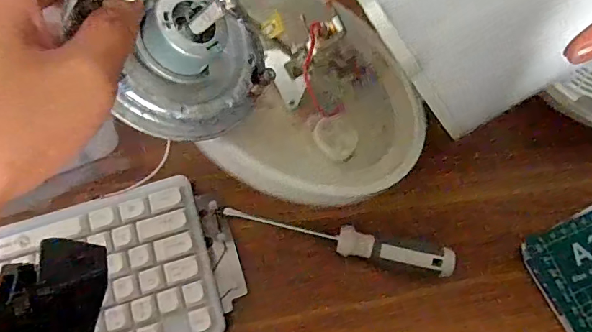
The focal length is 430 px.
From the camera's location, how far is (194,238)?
1.094 feet

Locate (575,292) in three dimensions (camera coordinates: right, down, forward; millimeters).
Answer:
(217, 99, 337)

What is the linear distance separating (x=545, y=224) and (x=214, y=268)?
0.873 ft

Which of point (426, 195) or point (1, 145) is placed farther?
point (426, 195)

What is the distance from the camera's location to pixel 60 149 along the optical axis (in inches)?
6.48

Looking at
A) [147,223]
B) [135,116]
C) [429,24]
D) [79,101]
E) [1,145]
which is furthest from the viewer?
[147,223]

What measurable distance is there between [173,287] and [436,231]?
20.9cm

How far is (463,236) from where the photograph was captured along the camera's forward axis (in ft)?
1.154

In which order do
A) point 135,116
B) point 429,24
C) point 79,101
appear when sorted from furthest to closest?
point 135,116, point 429,24, point 79,101

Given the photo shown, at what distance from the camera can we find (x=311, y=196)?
284mm

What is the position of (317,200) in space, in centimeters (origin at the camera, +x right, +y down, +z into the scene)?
(1.4, 2.2, 28.5)

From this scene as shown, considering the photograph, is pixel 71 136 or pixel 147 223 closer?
pixel 71 136

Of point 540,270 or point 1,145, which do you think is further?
point 540,270

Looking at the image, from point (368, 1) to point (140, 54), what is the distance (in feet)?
0.393

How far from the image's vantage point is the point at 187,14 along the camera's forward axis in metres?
0.234

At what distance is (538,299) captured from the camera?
1.105ft

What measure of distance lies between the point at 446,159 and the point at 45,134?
0.980 ft

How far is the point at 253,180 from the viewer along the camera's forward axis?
274mm

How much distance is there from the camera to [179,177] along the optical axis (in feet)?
1.157

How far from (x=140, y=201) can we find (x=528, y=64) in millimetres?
278

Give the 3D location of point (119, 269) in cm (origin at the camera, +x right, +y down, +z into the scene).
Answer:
(-13.0, 7.6, 31.8)

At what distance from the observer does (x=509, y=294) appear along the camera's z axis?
0.339 m

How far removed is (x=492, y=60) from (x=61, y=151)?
7.60 inches
